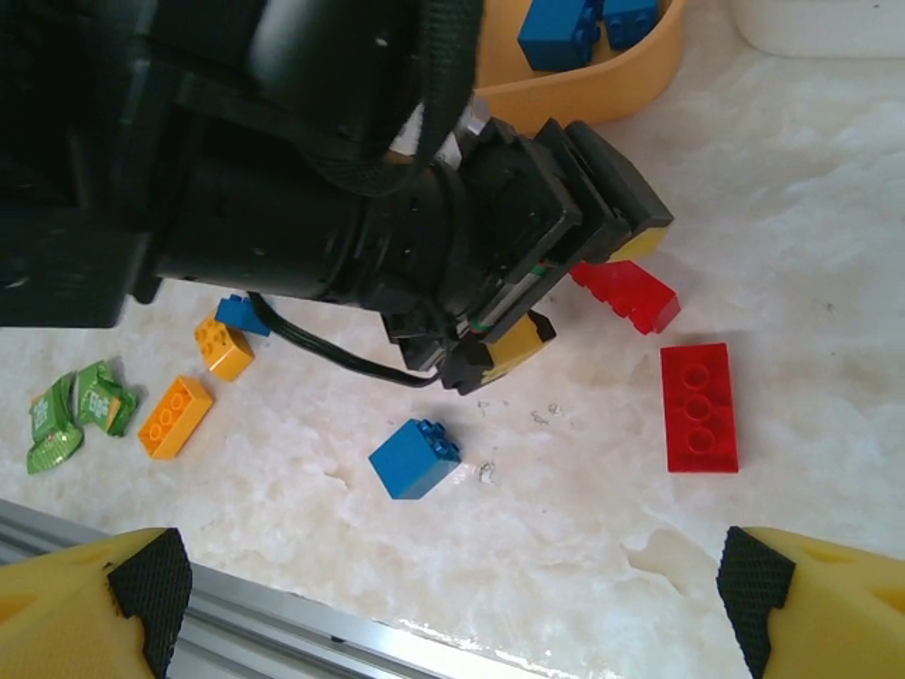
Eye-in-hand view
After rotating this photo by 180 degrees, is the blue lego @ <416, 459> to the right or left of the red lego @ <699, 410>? Right.
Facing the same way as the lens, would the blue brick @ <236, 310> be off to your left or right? Left.
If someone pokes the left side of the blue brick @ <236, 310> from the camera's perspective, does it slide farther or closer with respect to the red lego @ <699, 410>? Closer.
